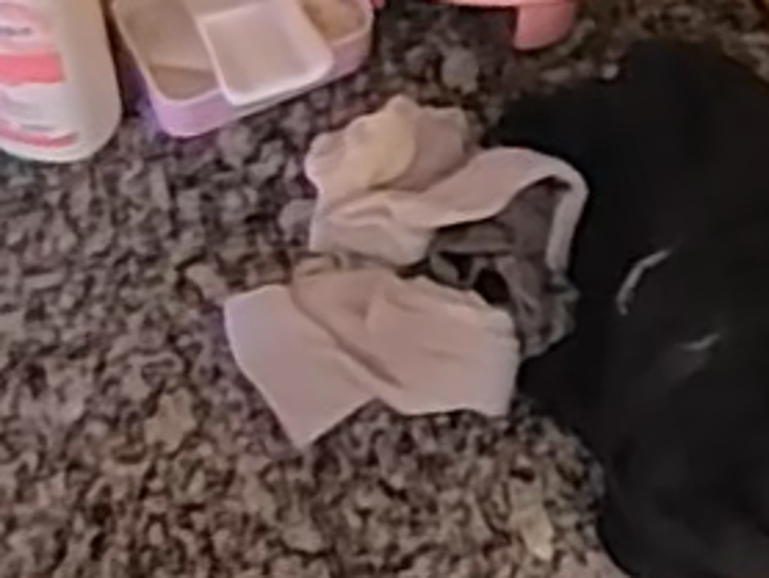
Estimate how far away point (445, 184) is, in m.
0.78
